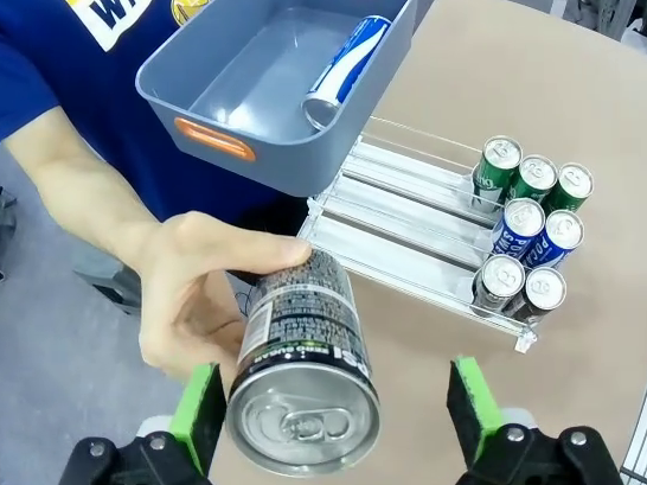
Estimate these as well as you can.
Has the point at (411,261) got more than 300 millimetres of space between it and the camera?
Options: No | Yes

Yes

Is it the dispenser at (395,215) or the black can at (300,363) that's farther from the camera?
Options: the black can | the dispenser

the dispenser

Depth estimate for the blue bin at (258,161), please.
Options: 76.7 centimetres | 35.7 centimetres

35.7 centimetres

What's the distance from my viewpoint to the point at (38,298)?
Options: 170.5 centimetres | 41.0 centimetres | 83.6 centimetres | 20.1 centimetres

170.5 centimetres

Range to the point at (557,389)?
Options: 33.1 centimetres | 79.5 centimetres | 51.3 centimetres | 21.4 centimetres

51.3 centimetres

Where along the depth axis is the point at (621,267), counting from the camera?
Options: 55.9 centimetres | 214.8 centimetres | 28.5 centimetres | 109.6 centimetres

55.9 centimetres

